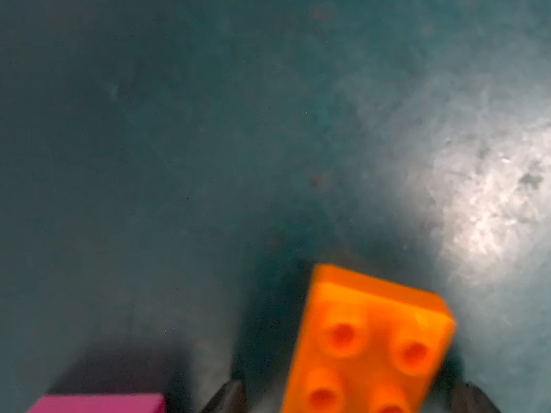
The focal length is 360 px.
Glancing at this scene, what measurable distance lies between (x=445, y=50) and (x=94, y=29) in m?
0.07

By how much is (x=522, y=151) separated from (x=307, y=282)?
0.182 feet

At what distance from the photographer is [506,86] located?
65 mm

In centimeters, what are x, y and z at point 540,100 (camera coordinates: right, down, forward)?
(5.5, -2.1, 6.5)

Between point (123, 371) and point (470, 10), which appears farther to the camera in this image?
point (123, 371)

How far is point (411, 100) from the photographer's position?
69mm

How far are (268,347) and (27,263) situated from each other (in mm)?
56

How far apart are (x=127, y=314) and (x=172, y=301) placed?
0.037 ft

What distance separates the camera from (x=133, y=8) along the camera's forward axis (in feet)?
0.24

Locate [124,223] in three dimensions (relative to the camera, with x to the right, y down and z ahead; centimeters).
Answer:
(-3.1, 0.3, 8.7)

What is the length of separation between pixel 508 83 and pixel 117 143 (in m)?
0.08

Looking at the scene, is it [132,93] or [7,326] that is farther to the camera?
[7,326]

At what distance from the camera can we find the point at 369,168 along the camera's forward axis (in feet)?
0.24

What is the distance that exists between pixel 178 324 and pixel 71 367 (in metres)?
0.03

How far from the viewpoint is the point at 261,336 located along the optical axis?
9.0 cm

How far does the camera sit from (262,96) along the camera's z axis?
0.07 meters

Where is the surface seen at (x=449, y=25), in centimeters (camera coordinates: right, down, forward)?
(3.4, -3.3, 6.5)

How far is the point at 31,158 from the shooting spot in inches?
3.41

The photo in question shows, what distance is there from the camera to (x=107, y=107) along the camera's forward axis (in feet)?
0.27

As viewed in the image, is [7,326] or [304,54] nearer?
[304,54]

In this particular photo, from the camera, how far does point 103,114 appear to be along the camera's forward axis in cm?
8.1
